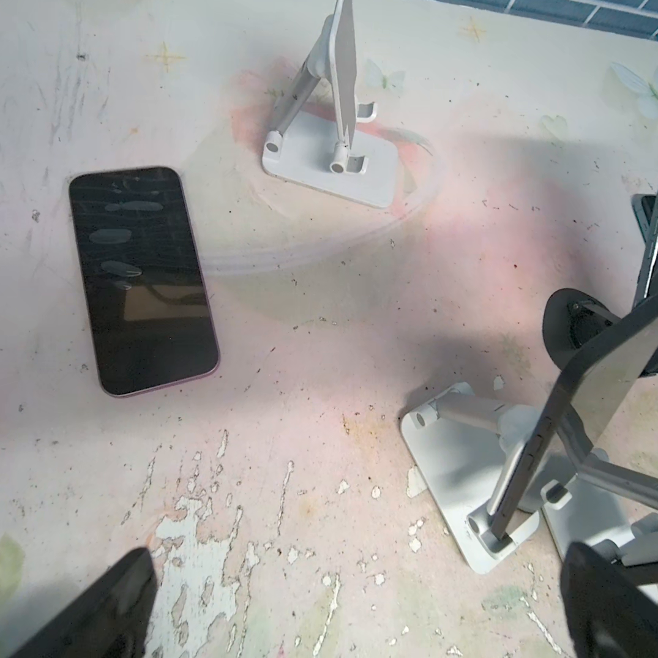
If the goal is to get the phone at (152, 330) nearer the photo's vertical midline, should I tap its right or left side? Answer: Left
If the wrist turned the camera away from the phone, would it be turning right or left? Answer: Right
